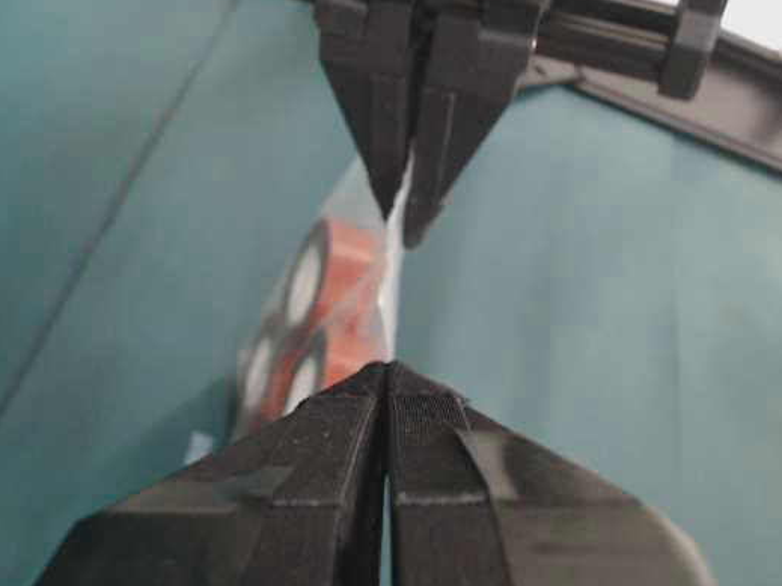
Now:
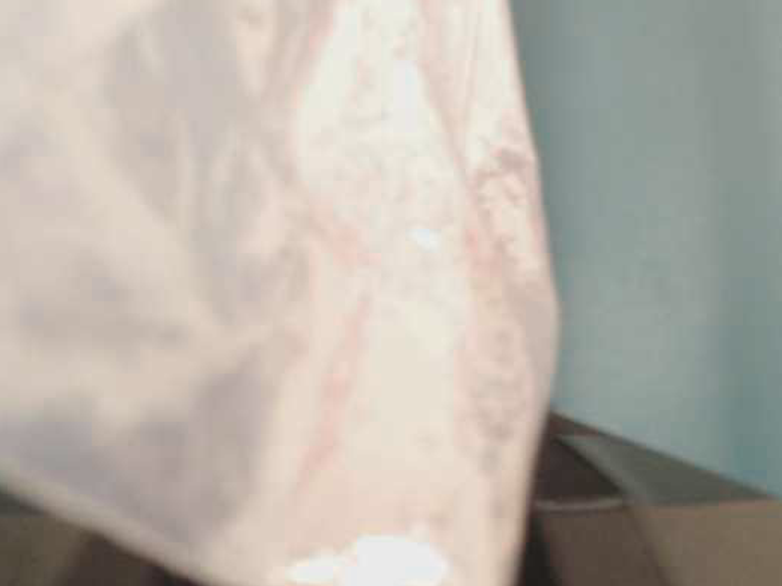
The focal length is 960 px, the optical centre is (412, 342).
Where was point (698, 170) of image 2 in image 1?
[513, 400]
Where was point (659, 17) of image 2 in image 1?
[510, 319]
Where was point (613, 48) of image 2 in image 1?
[483, 330]
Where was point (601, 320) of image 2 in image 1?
hidden
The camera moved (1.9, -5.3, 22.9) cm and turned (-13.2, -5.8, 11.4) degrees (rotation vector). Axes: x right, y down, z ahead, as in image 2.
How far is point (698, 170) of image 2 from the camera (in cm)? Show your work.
In image 1: (513, 400)
Lens distortion: small
Without the rotation = (513, 400) rotated by (13.2, 5.8, -11.4) degrees = (602, 146)
Disparity in x = 602 - 698 = -96 px
Pixels from centre = 602 - 412 = 190 px
Depth = (focal length * move right - pixels from centre * move ahead) / disparity = (960 * 1.9 - 190 * 22.9) / (-96) = (1824 - 4351) / (-96) = -2527 / (-96) = 26.3 cm
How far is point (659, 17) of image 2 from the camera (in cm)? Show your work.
In image 1: (510, 319)
Lens distortion: small
Without the rotation = (510, 319) rotated by (13.2, 5.8, -11.4) degrees = (585, 61)
Disparity in x = 585 - 659 = -74 px
Pixels from centre = 585 - 412 = 173 px
Depth = (focal length * move right - pixels from centre * move ahead) / disparity = (960 * 1.9 - 173 * 22.9) / (-74) = (1824 - 3961.7) / (-74) = -2137.7 / (-74) = 28.9 cm
